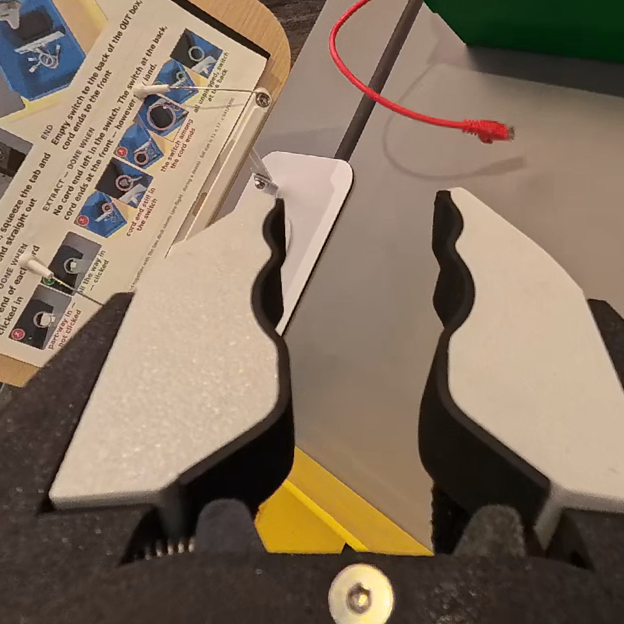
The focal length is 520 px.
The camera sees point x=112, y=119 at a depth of 38.2 cm.
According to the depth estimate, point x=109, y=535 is 6.5 cm from the camera.
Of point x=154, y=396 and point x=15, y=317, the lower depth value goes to point x=154, y=396.
